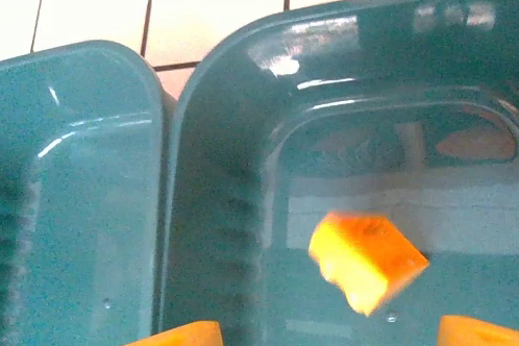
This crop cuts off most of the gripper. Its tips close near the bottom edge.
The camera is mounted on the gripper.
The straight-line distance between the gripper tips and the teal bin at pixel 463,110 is 142 mm.
